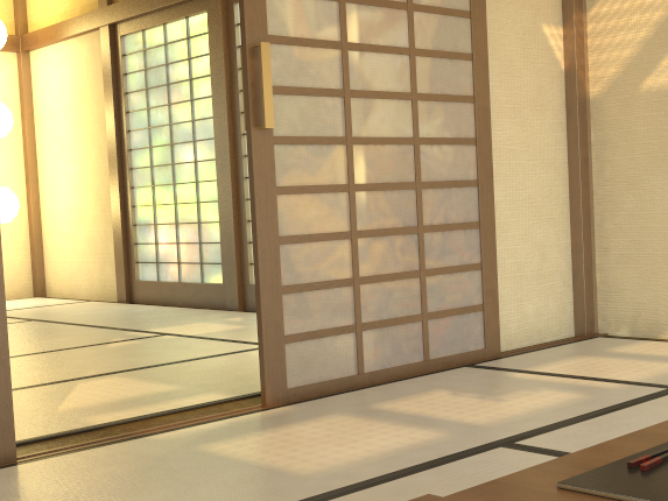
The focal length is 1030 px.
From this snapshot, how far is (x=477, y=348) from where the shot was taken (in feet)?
14.7

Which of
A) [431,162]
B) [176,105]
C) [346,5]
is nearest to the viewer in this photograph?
[346,5]

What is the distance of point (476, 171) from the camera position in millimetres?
4468

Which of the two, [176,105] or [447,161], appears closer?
[447,161]

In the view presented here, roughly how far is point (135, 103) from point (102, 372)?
3911 millimetres

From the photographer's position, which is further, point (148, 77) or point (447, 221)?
point (148, 77)

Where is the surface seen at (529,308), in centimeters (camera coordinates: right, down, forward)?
(93, 27, 488)

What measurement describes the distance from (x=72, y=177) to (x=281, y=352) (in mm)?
5735

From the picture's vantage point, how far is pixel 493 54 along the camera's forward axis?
4701 mm

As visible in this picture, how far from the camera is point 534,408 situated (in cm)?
340

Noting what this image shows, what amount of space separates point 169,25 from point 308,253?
442cm

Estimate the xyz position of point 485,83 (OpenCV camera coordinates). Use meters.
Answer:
(0.66, -0.73, 4.49)

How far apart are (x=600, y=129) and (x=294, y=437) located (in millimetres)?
2636

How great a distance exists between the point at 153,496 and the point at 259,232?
1290 mm

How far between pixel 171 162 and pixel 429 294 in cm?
402

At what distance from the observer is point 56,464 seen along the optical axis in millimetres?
2990

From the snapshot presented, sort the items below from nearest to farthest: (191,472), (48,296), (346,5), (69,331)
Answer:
1. (191,472)
2. (346,5)
3. (69,331)
4. (48,296)

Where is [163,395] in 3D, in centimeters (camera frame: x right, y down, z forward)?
(-66, 56, 402)

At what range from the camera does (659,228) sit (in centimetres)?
485

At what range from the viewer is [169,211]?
26.0 ft

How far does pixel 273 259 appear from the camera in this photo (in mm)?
3709

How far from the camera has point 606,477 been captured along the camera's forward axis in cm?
129

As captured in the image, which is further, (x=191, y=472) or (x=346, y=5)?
(x=346, y=5)
